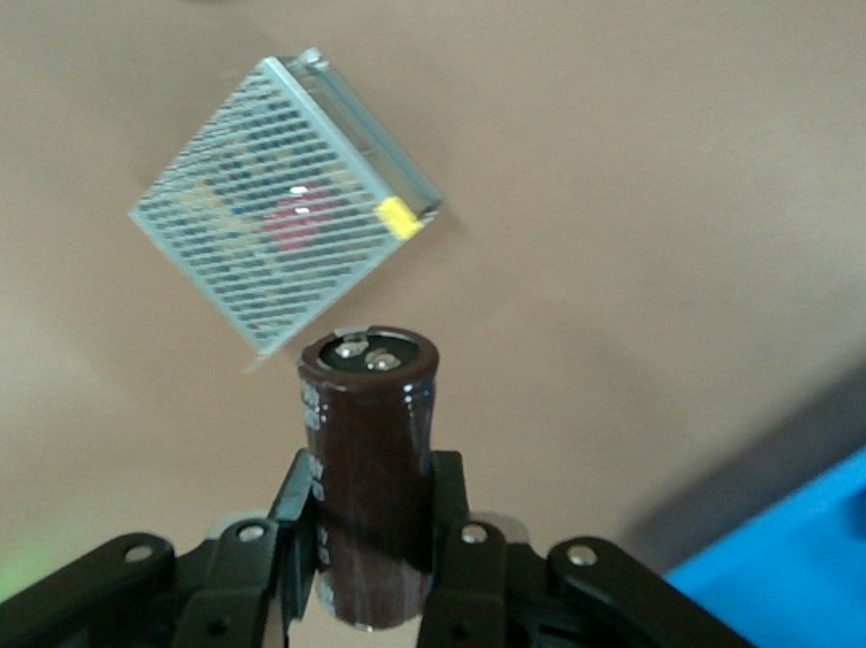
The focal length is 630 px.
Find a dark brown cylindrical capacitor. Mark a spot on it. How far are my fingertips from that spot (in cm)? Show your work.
Where the fingertips would meet: pixel (377, 507), depth ~ 16.4 cm
Dark brown cylindrical capacitor: pixel (366, 476), depth ~ 12.8 cm
Ahead = object depth - fingertip depth = 12.8 - 16.4 = -3.6 cm
Right of the fingertips ~ 0.0 cm
Down from the fingertips ~ -2.0 cm
Total distance = sqrt(ahead**2 + right**2 + down**2) = sqrt((-3.6)**2 + 0.0**2 + (-2.0)**2) = 4.1 cm
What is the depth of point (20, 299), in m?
0.387
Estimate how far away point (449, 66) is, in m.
0.288
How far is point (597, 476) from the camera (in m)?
0.340
